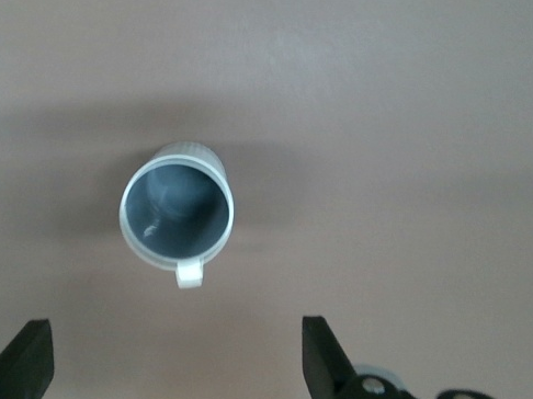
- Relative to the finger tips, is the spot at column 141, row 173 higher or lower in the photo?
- higher
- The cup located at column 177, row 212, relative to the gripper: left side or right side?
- left
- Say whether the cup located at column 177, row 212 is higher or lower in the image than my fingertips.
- higher
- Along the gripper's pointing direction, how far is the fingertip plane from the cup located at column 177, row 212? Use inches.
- 9.4in
